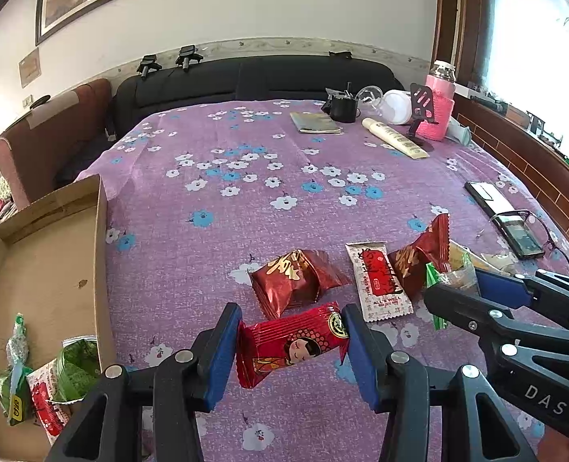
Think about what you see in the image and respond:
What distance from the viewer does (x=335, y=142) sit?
387mm

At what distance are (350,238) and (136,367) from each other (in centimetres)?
20.5

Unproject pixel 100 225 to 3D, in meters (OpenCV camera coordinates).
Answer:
(-0.179, -0.008, 0.193)

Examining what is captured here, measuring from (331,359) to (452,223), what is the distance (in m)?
0.218

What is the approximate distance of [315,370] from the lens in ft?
0.443

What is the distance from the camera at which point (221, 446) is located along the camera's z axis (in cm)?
9.6

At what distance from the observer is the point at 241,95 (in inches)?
48.46

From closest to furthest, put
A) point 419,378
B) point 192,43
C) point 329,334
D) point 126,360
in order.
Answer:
point 419,378, point 329,334, point 126,360, point 192,43

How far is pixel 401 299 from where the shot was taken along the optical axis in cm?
16.4

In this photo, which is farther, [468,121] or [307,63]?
[307,63]

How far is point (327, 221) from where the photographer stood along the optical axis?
0.785ft

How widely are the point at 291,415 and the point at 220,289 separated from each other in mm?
105

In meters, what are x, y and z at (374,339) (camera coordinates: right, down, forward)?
(0.034, 0.041, 0.084)

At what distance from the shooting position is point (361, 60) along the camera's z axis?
4.132 feet

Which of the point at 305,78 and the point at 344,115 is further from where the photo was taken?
the point at 305,78

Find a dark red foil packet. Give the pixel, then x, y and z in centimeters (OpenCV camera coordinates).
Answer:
[291, 282], at (0.5, 3.2, 15.3)

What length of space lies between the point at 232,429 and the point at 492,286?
0.180 m

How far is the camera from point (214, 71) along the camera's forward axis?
116.8 cm

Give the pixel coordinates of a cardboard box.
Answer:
[43,272]
